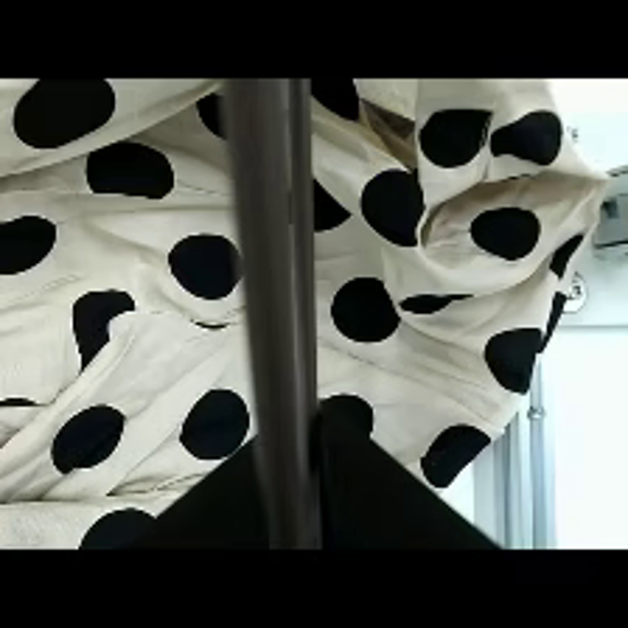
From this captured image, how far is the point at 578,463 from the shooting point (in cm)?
32.7

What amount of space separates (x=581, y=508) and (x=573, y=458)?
0.082ft

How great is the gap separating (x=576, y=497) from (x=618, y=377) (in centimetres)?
6.3

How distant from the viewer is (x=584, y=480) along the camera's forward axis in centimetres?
32.8

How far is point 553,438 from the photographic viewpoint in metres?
0.323

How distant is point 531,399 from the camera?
320 millimetres

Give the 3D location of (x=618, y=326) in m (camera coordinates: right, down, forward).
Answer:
(0.161, 0.001, 0.334)

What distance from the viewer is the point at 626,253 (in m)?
0.334

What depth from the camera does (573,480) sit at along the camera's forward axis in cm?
32.6

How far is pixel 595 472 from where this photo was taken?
330mm

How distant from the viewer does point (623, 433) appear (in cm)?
33.6

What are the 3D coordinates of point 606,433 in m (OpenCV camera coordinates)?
(0.155, 0.054, 0.332)

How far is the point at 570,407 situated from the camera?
326 mm

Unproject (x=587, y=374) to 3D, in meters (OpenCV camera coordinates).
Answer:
(0.144, 0.024, 0.329)
